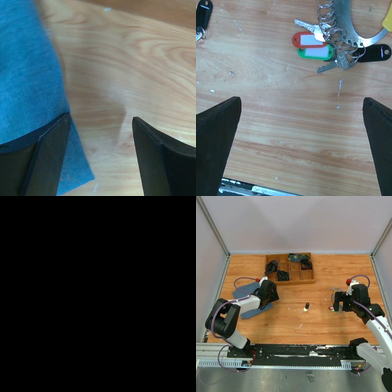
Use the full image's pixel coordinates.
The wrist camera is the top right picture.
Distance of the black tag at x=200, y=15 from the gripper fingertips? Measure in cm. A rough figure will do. approx. 23 centimetres
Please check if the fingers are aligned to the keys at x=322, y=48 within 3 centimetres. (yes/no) no
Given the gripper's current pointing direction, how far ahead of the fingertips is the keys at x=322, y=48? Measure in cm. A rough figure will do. approx. 12 centimetres
